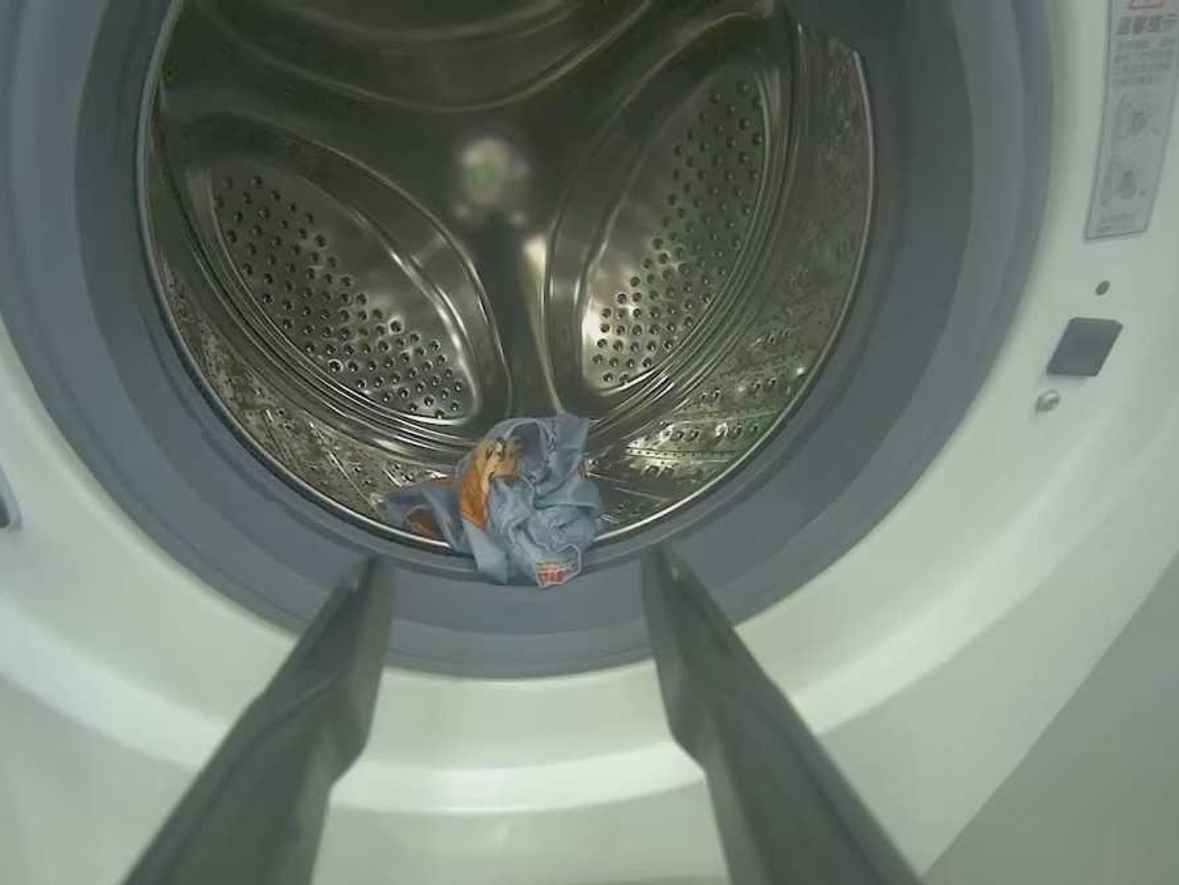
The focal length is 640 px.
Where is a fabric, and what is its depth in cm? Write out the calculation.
Position in the image: (510, 511)
Edge pixels: (387, 511), (601, 498)
Span in the image = √((601 − 387)² + (511 − 498)²) = 214 px
Real span ≈ 11.9 cm
Distance = focal length × real span / span in the image = 640 × 11.9 / 214 = 35.6 cm
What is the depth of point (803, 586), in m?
0.297
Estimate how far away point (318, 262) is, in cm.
53.5
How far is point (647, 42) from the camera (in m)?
0.453
